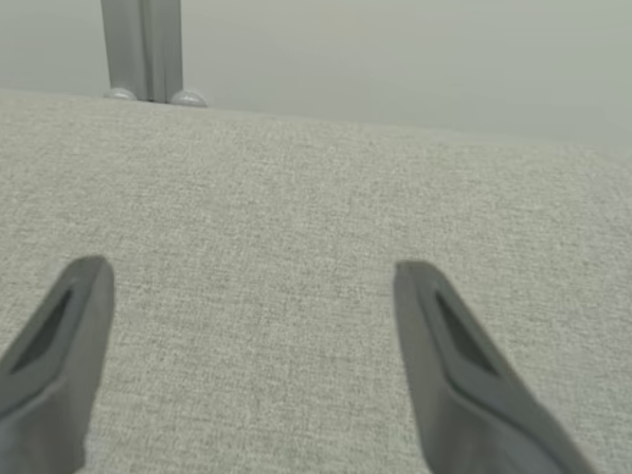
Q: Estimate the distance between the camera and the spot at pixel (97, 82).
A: Estimated at 27.5 inches.
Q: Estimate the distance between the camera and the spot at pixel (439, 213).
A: Estimated at 12.3 inches.
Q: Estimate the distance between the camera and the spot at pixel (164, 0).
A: Estimated at 25.7 inches.
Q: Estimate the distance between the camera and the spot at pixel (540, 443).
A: Estimated at 3.0 inches.
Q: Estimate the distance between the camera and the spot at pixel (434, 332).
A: Estimated at 3.6 inches.
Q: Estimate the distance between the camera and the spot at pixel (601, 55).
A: Estimated at 26.3 inches.
